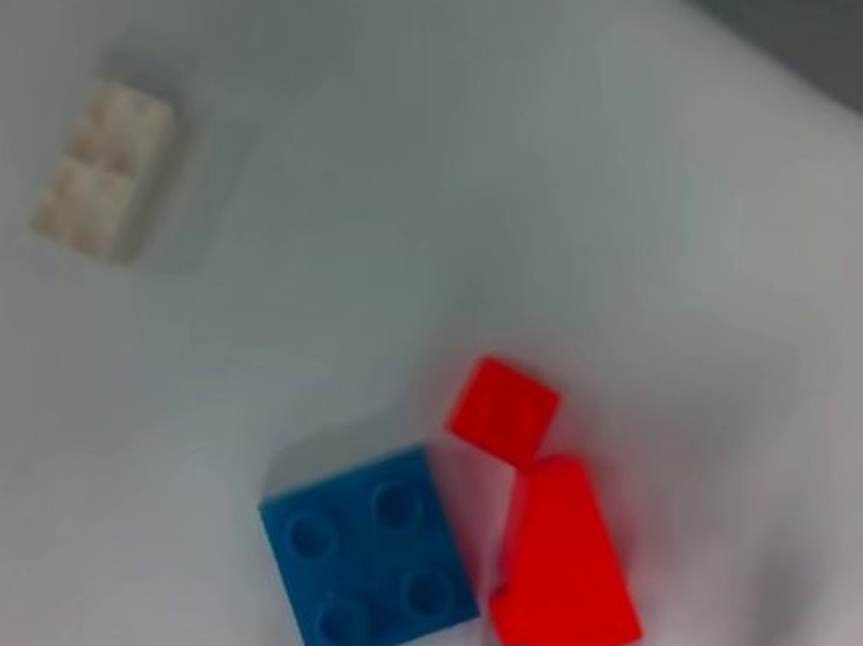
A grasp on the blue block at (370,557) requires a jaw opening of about 30 millimetres.
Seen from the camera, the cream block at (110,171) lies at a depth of 192 millimetres.
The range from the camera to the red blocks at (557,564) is 182 millimetres.
